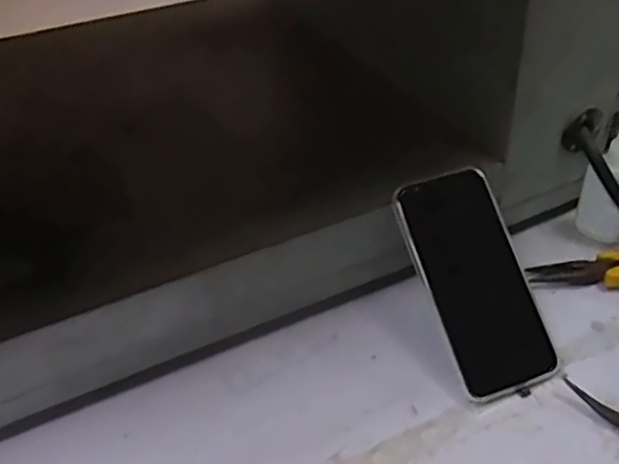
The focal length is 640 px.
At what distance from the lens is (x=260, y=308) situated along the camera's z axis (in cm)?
46.0

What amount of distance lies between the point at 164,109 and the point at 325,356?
0.30 meters

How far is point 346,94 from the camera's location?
0.61 metres

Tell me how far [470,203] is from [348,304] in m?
0.13

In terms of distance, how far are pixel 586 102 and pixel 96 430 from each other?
44.6 cm

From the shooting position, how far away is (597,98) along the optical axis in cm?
51.1

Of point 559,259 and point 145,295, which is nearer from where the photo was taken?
point 145,295

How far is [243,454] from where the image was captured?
420mm

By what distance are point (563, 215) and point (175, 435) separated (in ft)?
1.26

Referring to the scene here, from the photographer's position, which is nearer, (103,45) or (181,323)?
(181,323)

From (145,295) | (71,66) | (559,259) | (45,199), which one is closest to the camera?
(145,295)

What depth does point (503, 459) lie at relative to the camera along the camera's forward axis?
1.309 feet

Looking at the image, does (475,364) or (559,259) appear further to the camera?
(559,259)

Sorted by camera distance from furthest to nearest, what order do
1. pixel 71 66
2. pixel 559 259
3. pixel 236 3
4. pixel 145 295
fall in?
pixel 236 3 > pixel 71 66 > pixel 559 259 > pixel 145 295

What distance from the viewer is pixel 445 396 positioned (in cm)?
44.2

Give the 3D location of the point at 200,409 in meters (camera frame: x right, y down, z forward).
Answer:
(-0.076, 0.125, 0.452)

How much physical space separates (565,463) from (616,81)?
0.31m

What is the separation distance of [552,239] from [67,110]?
1.542 ft

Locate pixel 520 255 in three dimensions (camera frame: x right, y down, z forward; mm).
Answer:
(189, 21, 561)

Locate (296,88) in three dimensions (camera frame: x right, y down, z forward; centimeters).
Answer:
(-1.3, -14.0, 63.0)

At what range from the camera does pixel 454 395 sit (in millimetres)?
440

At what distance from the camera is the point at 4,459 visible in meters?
0.44

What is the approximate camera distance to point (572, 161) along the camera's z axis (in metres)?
0.54
